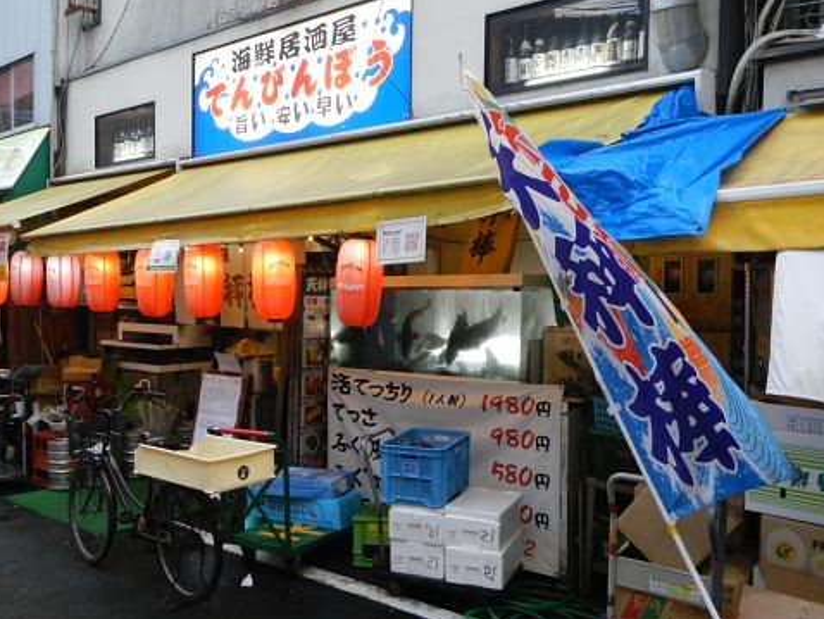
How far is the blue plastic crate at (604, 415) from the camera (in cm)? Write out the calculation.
Edge pixels: (596, 396), (609, 435)
True size: about 37.2 cm
Size in pixels = sqrt((609 - 596)^2 + (435 - 396)^2) = 41 px
Focal length: about 720 px
Depth = focal length * true size / size in pixels = 720 * 37.2 / 41 = 653.3 cm
